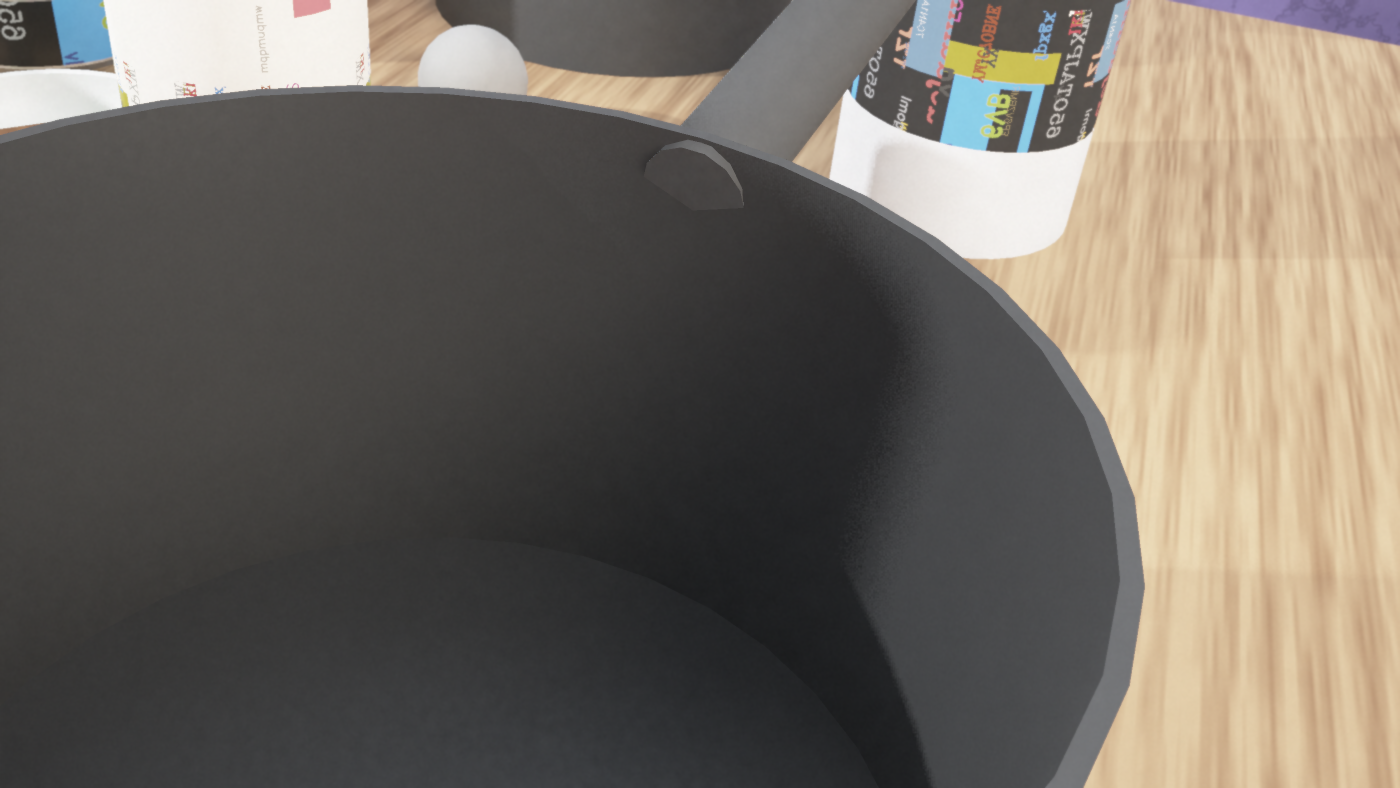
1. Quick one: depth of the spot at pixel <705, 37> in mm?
About 562 mm
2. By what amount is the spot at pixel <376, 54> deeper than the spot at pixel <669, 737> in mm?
About 278 mm
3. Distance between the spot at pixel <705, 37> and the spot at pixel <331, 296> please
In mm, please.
About 322 mm
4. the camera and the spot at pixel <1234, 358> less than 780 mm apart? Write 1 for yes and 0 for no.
1
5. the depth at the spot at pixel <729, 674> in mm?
About 293 mm
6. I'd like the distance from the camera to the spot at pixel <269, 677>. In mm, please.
About 280 mm
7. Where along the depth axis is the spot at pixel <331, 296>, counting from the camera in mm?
About 277 mm
